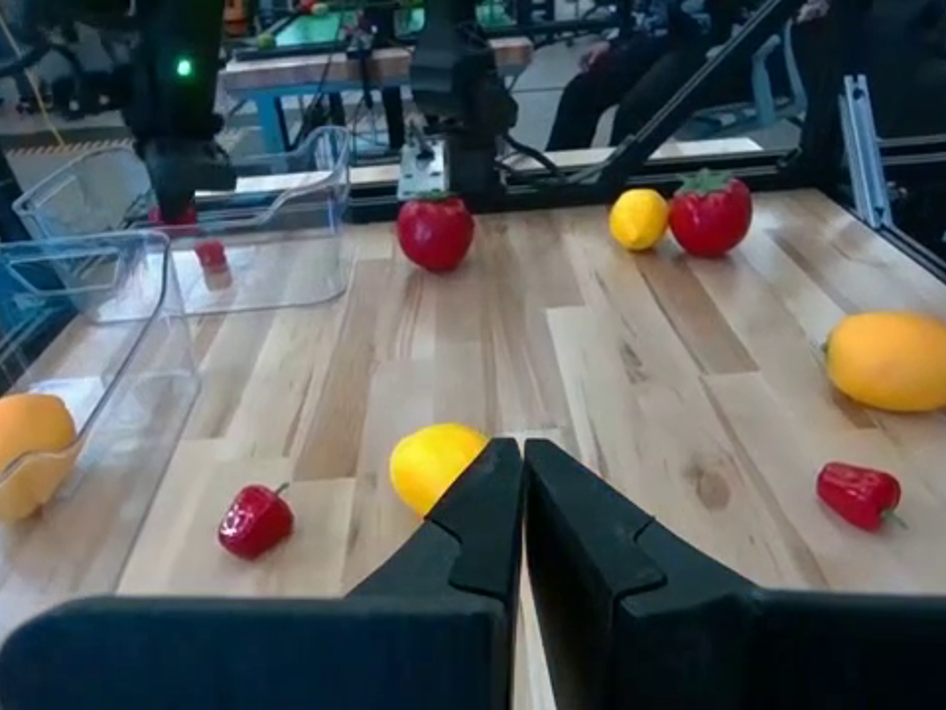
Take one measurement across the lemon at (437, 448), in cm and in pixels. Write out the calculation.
Real size ≈ 4.9 cm
Endpoints: (397, 495), (460, 423)
Apparent size = √((460 - 397)² + (495 - 423)²) = 96 px
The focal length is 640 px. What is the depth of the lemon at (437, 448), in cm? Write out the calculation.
Distance from the camera = focal length · real size / apparent size = 640 · 4.9 / 96 = 32.7 cm
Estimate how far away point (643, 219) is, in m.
0.550
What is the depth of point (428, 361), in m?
0.456
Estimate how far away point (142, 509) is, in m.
0.357
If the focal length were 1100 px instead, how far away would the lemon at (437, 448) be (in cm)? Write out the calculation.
Distance from the camera = focal length · real size / apparent size = 1100 · 4.9 / 96 = 56.1 cm
